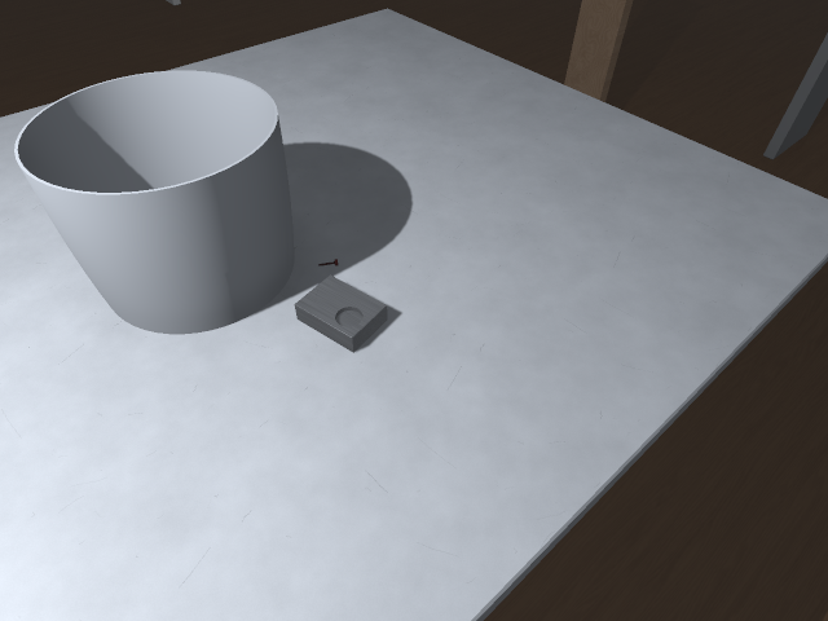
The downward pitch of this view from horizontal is 46 degrees.
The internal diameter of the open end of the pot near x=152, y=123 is 195 millimetres.
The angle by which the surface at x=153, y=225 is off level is 89 degrees.
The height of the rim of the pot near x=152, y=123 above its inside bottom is 152 millimetres.
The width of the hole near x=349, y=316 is 24 millimetres.
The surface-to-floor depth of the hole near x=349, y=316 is 5 millimetres.
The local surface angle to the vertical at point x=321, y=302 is 90 degrees.
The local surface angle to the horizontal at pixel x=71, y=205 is 90 degrees.
